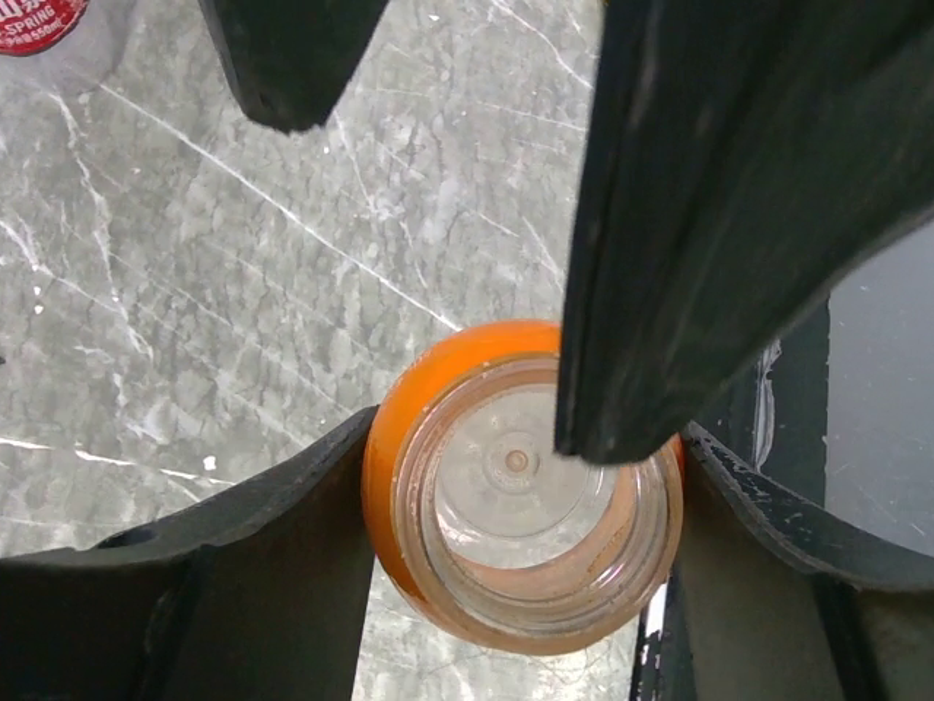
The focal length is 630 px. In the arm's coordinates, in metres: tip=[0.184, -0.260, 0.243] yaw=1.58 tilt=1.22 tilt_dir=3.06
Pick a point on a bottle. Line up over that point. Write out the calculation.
Bottle: pixel (524, 536)
Going straight down, the gripper lands at: (534, 428)
Gap right in the picture ≈ -0.006 m
Gap up in the picture ≈ -0.026 m
Picture right, in the arm's axes = (cos(yaw), sin(yaw)) = (cos(1.58), sin(1.58)) = (-0.009, 1.000)
Picture up, in the arm's axes = (-sin(yaw), cos(yaw)) = (-1.000, -0.009)
Move = gap right * picture right + gap up * picture up = -0.006 * (-0.009, 1.000) + (-0.026) * (-1.000, -0.009) = (0.026, -0.006) m
Goal = tip + move = (0.184, -0.260) + (0.026, -0.006) = (0.210, -0.266) m
Distance to move = sqrt(0.026^2 + (-0.006)^2) = 0.027 m
Already lined up (within 0.02 m)? 0.027 >= 0.02, so no
